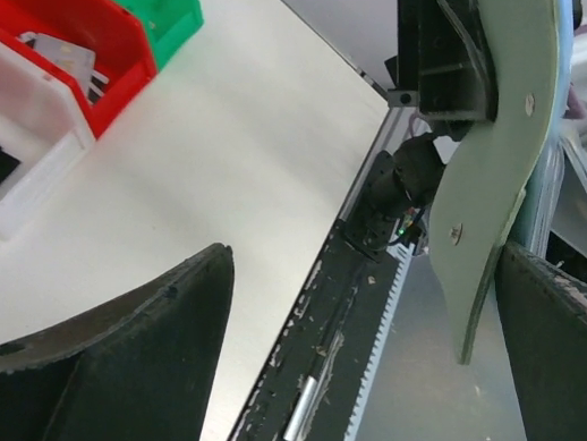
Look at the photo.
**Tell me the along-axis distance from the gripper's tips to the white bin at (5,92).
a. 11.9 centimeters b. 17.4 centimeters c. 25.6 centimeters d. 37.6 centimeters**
c

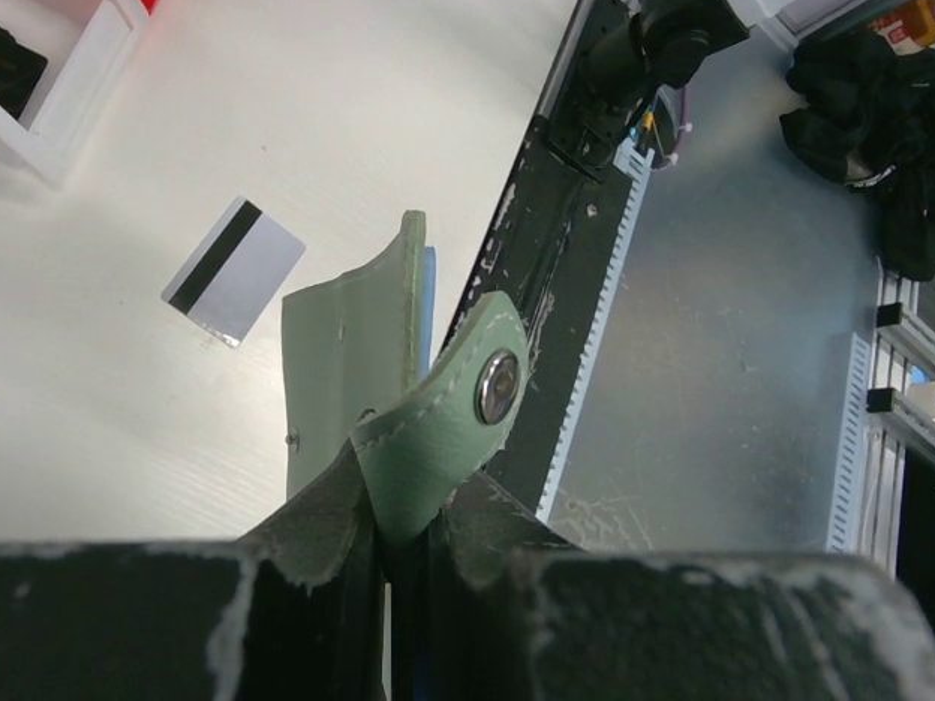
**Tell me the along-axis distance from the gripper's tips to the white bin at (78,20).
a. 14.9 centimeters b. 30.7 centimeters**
b

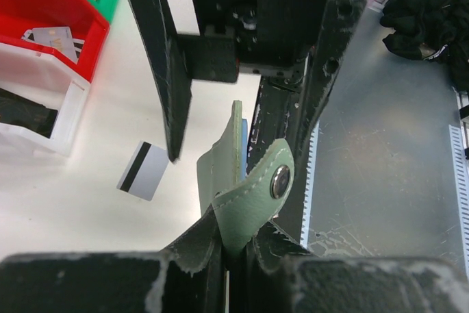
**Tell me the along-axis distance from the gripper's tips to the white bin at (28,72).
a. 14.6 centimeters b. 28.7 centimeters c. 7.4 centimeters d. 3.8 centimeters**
b

